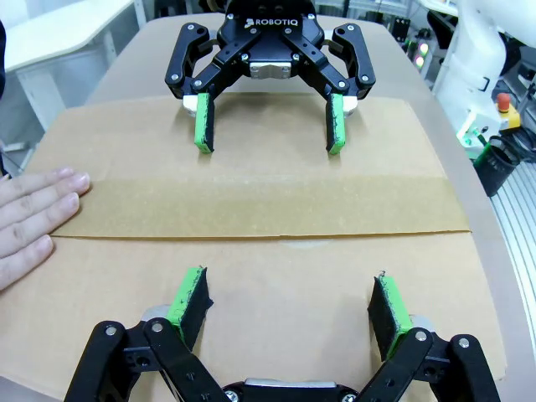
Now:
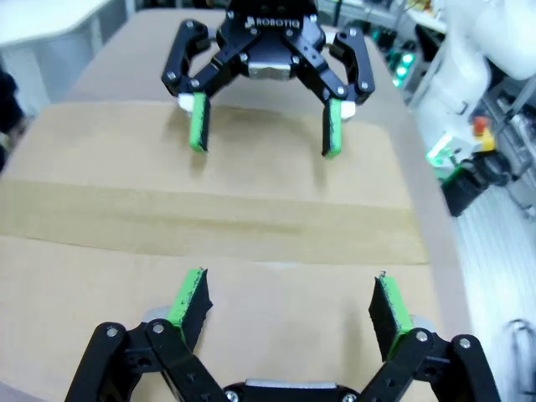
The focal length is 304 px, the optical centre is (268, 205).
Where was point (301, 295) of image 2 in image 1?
[334, 273]
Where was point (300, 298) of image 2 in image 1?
[333, 277]
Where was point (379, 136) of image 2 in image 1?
[403, 107]
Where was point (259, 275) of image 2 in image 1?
[286, 254]
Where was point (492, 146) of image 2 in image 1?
[519, 122]
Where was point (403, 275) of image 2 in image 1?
[444, 246]
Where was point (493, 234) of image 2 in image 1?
[529, 212]
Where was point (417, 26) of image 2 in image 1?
[429, 12]
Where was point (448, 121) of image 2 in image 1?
[472, 99]
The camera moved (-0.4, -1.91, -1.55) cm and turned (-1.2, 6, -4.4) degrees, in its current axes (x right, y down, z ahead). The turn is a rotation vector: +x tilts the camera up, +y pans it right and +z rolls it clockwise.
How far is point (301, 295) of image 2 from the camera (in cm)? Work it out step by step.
Same point in image 1: (334, 273)
Lens distortion: small
With the camera's turn undone = (334, 273) rotated by (1.2, -6, 4.4) degrees = (296, 269)
Parallax in y = 269 − 295 = -26 px
Pixels from centre = 269 − 205 = 64 px
Depth = (focal length × move down − pixels from centre × move ahead) ÷ parallax = (304 × (-1.91) − 64 × (-1.55)) ÷ (-26) = (-580.64 − (-99.2)) ÷ (-26) = -481.44 ÷ (-26) = 18.5 cm
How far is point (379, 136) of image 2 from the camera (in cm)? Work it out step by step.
Same point in image 1: (403, 107)
Lens distortion: too large to triangulate
Depth ≈ 27.3 cm
